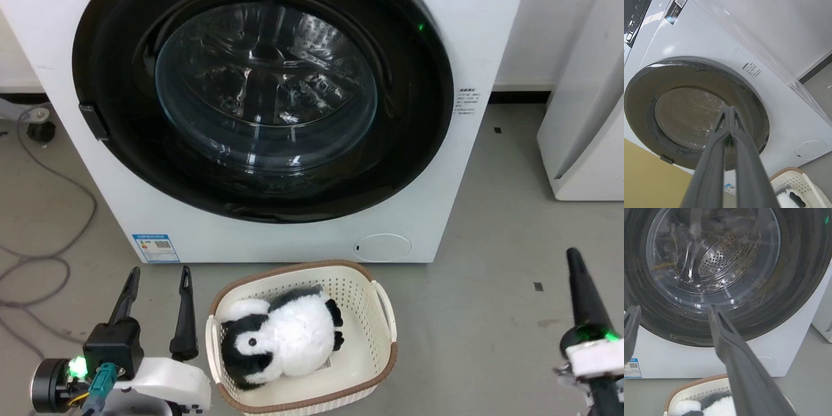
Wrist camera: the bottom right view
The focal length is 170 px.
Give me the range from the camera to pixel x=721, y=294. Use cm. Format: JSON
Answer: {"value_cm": 48.8}
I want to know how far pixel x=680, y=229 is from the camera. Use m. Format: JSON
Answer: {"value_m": 0.370}
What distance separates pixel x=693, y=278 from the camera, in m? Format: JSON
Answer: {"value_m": 0.455}
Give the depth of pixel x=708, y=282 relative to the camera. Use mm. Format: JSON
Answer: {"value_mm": 472}
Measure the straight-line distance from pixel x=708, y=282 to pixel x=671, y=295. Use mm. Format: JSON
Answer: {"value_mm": 107}
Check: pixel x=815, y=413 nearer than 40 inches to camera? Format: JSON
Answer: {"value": true}
